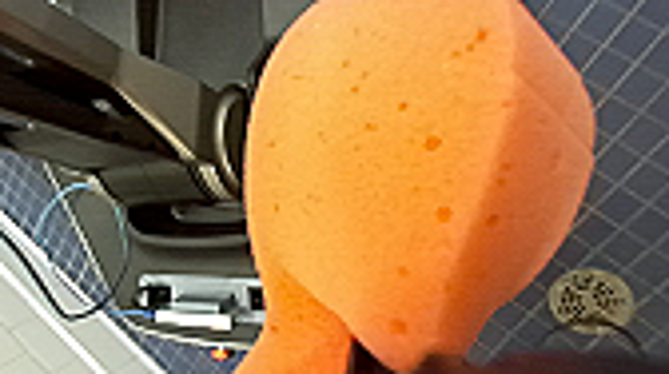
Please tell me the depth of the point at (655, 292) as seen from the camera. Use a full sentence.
The point at (655, 292) lies at roughly 57.7 cm from the camera.
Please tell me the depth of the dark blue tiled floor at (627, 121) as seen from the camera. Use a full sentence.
The dark blue tiled floor at (627, 121) lies at roughly 54.9 cm from the camera.
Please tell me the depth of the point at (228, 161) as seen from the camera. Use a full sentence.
The point at (228, 161) lies at roughly 33.7 cm from the camera.
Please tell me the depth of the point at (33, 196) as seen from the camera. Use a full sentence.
The point at (33, 196) lies at roughly 100.6 cm from the camera.
